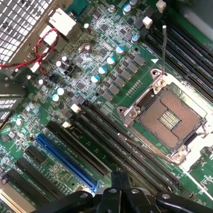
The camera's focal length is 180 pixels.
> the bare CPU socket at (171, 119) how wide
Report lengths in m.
0.064
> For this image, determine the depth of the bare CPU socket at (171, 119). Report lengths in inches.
7.8
